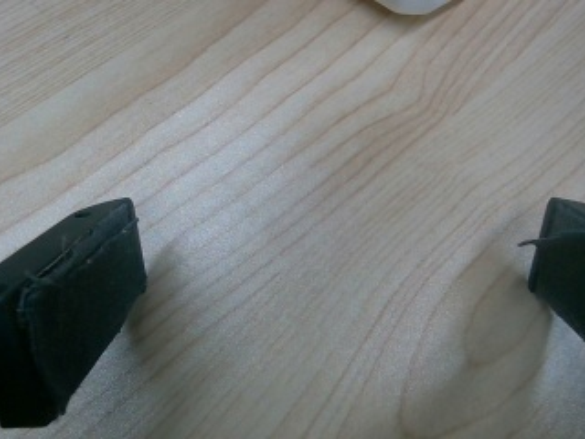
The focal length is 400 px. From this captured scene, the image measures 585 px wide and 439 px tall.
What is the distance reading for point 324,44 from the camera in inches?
4.99

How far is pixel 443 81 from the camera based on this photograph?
0.12 meters

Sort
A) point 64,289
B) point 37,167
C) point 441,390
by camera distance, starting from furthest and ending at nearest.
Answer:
1. point 37,167
2. point 441,390
3. point 64,289

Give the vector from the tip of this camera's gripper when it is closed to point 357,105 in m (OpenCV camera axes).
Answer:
(0.005, -0.036, 0.007)

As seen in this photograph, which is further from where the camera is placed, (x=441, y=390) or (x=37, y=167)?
(x=37, y=167)

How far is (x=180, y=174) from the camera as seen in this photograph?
0.11 meters

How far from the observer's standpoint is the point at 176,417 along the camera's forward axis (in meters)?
0.09

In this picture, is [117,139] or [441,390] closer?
[441,390]

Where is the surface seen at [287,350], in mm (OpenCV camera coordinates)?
(-1, 31, 93)

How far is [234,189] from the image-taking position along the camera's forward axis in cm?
10.9

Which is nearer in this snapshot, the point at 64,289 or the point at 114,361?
the point at 64,289

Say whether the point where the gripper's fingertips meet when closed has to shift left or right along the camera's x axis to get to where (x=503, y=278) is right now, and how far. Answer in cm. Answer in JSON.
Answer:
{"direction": "right", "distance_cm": 3.9}

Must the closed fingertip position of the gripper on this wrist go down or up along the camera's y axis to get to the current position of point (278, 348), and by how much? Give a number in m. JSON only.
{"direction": "down", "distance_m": 0.028}

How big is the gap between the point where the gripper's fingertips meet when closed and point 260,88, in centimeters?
4.9

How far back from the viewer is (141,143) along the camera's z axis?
0.377 feet

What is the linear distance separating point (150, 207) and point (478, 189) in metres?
0.09

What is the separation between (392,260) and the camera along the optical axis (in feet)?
0.33

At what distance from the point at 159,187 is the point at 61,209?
2.6cm

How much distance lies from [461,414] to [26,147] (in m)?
0.13

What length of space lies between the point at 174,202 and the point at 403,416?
0.08m

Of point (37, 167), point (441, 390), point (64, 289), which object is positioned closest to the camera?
point (64, 289)

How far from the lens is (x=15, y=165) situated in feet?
0.37

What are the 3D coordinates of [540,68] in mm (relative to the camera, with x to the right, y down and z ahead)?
(78, -47, 121)

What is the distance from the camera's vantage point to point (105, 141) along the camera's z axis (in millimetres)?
115

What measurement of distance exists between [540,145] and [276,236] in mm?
80

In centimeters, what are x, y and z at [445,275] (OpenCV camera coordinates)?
(3.9, 1.4, 9.9)

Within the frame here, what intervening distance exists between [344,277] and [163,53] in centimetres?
9.0
